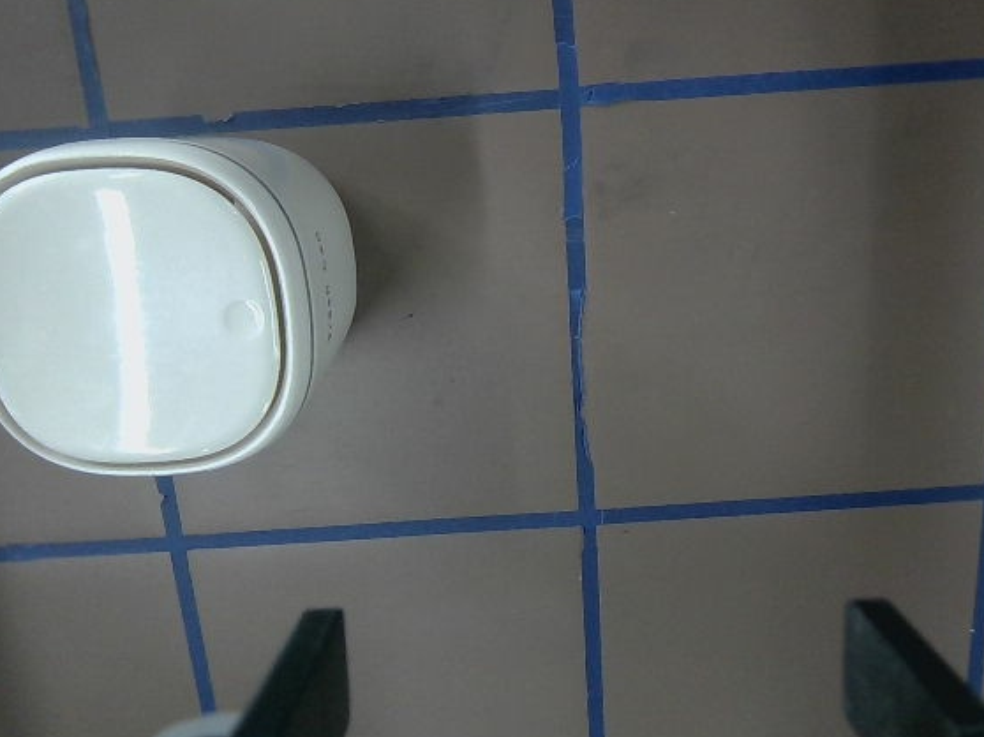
Q1. How far is the lid near (124, 291) from where the fingertips are (mm)?
A1. 222 mm

